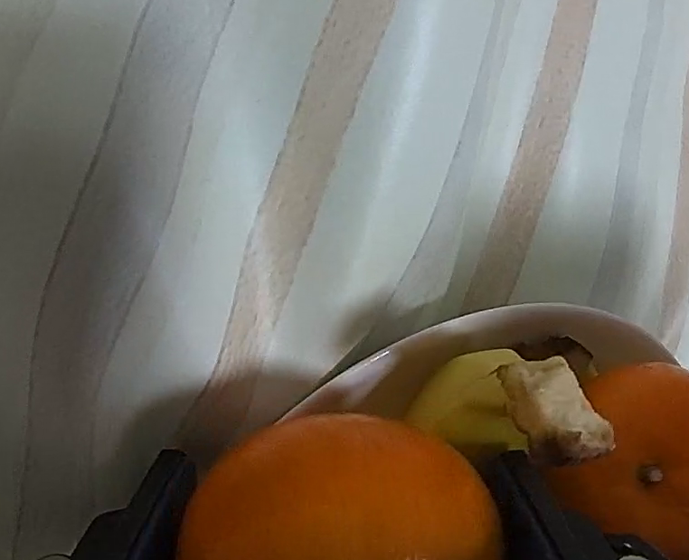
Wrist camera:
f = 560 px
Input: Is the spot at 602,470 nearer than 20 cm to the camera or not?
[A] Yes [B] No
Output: A
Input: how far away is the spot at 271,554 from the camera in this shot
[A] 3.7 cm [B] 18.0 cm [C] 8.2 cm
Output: C
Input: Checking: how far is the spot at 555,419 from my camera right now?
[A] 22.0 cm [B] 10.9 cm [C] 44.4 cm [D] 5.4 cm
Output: B
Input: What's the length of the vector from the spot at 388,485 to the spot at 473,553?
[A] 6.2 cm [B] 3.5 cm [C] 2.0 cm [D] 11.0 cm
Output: C
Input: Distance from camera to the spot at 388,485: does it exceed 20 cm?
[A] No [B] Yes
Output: A
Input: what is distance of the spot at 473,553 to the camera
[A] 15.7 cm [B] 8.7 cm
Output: B
